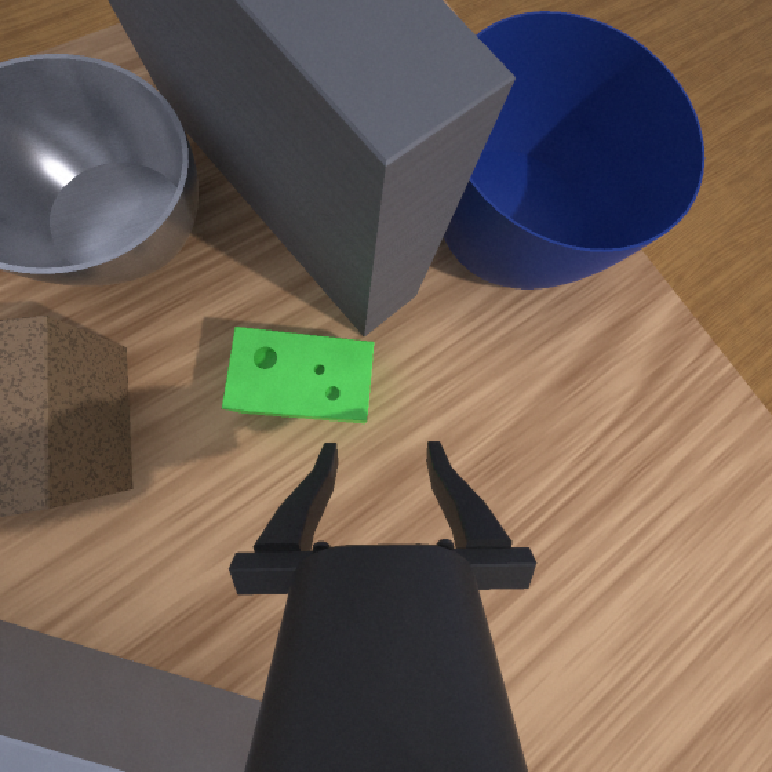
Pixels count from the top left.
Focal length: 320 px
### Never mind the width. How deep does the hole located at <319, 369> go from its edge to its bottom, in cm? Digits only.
0.7

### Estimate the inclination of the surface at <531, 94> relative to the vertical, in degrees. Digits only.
12

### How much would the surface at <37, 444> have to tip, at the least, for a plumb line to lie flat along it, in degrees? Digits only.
89

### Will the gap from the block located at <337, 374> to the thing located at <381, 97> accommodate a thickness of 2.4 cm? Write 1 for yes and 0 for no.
0

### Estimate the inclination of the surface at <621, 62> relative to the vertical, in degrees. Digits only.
1

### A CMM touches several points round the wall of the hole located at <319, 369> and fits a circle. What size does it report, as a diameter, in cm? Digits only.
0.6

